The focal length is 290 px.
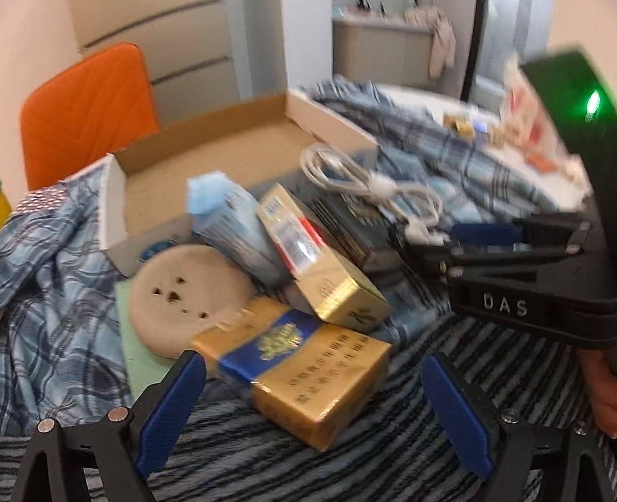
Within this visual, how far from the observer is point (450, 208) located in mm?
237

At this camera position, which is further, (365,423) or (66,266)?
(66,266)

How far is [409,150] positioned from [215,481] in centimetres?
33.1

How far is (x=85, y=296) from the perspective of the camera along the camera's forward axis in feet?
0.55

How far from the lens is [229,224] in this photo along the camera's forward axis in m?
0.15

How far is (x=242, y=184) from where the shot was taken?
27.1 centimetres

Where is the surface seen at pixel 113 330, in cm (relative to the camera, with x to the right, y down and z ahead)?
(-13.1, 5.0, 15.6)

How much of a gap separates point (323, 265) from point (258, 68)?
60.25 inches

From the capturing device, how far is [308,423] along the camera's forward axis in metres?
0.09

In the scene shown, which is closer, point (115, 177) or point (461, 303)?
point (461, 303)

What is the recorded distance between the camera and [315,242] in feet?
0.47

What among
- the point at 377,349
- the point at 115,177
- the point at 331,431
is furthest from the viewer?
the point at 115,177

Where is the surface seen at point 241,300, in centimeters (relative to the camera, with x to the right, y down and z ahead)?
(-4.0, 2.9, 16.9)

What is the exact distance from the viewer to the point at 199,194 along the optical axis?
15.0cm

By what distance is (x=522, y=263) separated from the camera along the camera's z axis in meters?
0.10

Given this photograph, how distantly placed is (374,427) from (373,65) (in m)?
1.58

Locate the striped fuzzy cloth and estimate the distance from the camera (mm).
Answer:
[313,492], 80 mm

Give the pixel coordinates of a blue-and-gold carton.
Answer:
(308, 374)

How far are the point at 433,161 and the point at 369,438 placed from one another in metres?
0.27
